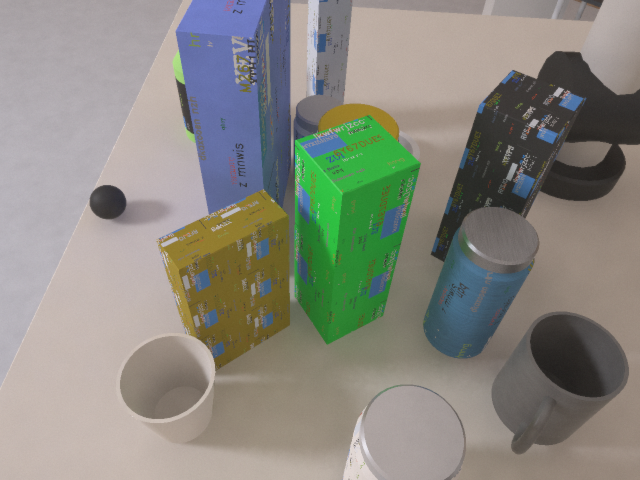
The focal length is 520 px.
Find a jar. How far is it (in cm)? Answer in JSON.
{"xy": [479, 280], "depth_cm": 40.8}
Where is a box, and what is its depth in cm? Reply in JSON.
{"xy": [349, 222], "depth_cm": 37.9}
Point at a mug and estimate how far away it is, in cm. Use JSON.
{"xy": [569, 366], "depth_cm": 47.3}
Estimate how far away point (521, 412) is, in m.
0.436
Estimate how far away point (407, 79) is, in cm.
82.1
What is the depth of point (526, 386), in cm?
41.6
